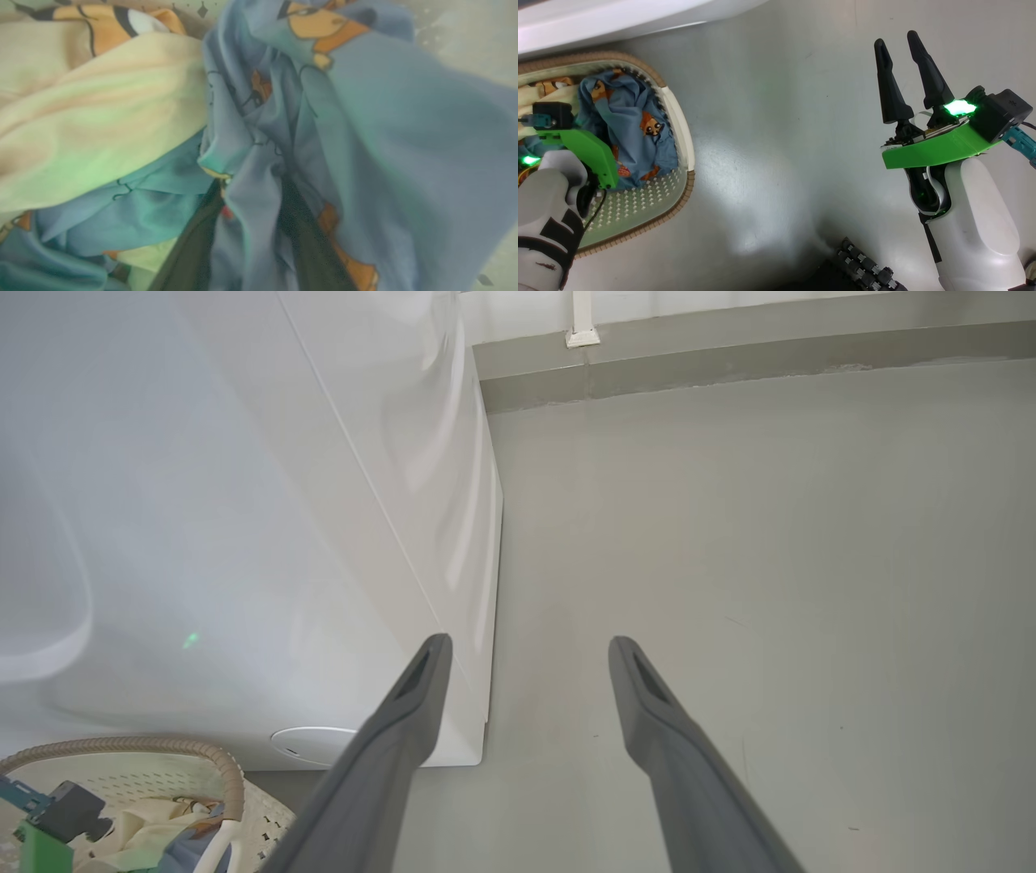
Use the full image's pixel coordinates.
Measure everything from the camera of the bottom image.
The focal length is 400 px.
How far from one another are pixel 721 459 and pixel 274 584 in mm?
665

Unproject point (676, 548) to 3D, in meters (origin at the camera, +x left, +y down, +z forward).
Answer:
(-0.209, -0.046, 0.520)

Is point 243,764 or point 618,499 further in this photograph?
point 618,499

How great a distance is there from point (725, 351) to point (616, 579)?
0.581 m

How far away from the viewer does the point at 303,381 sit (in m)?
0.141

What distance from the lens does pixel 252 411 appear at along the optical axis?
0.116 metres

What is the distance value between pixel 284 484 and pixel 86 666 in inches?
8.44

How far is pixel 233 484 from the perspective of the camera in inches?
5.01

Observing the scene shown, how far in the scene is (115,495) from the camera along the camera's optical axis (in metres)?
0.130

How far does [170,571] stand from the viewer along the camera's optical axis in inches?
6.27

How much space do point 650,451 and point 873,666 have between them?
446 millimetres

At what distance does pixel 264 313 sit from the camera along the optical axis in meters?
0.122

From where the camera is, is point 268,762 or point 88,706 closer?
point 88,706

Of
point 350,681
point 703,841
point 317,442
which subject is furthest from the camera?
point 350,681

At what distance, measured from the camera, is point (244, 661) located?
21.4 cm

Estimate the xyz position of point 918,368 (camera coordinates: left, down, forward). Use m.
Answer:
(-0.783, -0.421, 0.727)

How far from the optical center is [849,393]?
2.305 feet
